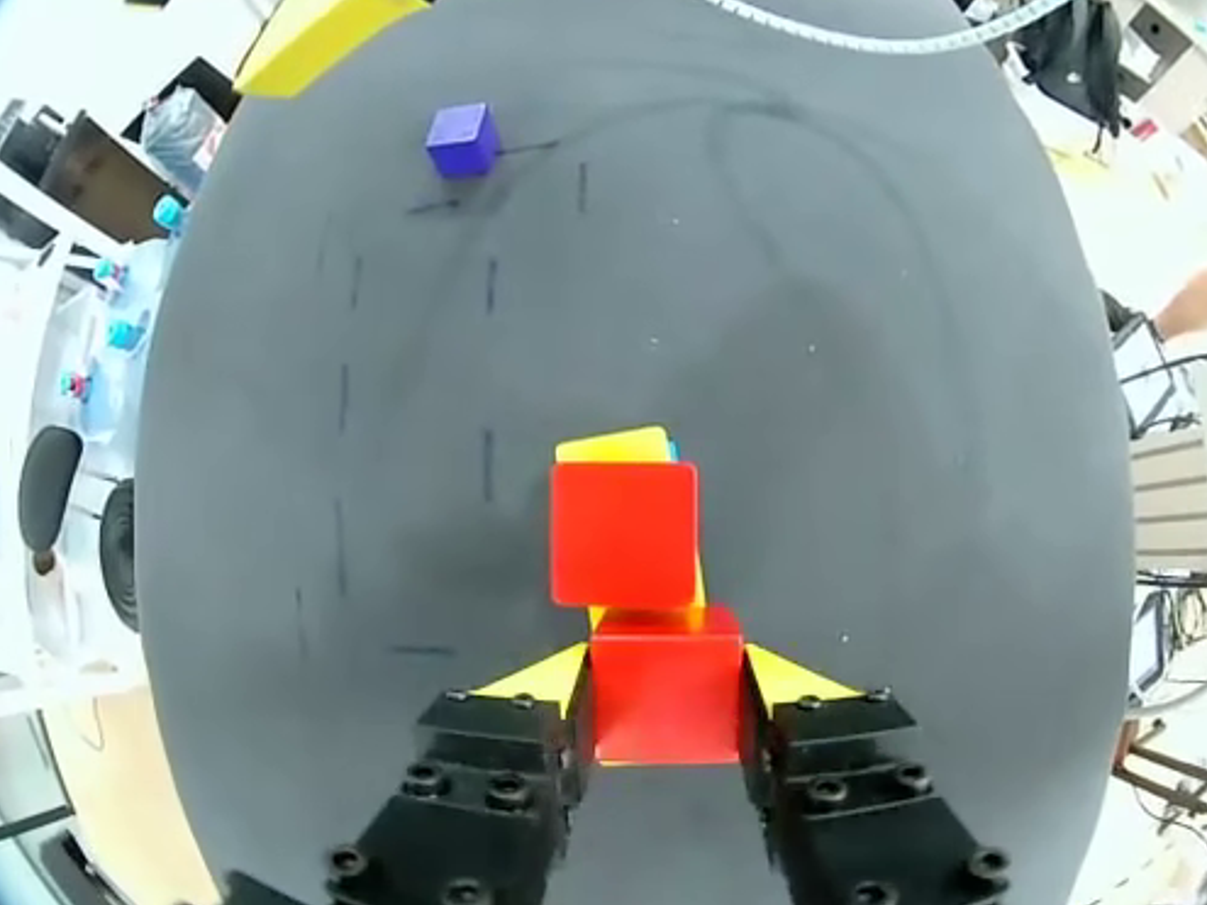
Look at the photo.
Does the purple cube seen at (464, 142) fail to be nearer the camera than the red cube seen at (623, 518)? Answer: Yes.
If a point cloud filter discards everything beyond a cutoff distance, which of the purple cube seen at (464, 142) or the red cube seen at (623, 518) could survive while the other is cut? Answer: The red cube.
